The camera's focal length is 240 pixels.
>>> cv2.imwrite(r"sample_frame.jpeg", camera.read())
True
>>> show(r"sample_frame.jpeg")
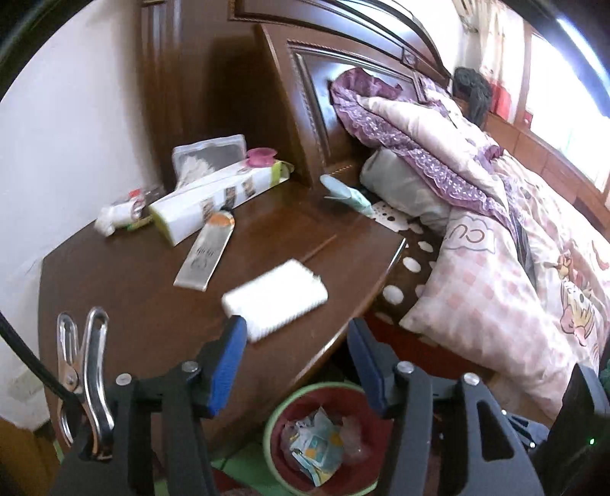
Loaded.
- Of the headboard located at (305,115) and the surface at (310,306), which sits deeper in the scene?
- The headboard located at (305,115).
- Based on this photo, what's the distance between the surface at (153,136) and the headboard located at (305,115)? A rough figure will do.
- 251 mm.
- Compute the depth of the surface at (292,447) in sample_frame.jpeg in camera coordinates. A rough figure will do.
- 384 mm.
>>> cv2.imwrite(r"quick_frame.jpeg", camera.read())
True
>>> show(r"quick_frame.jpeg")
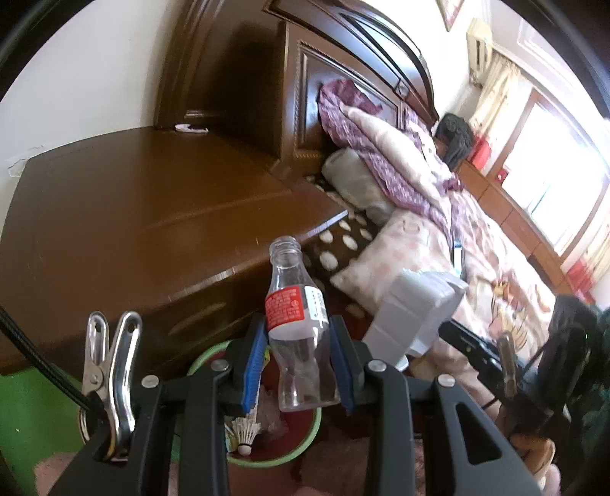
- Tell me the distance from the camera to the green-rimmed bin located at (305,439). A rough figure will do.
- 319 mm.
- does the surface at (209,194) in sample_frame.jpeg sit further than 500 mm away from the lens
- No.
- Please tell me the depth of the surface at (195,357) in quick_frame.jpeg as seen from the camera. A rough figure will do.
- 363 mm.
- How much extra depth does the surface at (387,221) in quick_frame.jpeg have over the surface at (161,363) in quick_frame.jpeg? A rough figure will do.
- 151 mm.
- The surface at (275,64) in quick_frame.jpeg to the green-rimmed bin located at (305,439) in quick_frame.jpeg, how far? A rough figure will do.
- 678 mm.
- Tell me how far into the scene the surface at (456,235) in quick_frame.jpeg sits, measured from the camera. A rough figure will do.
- 466 mm.
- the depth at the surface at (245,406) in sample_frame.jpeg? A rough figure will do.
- 140 mm.
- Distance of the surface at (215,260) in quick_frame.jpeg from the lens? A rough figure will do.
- 190 mm.
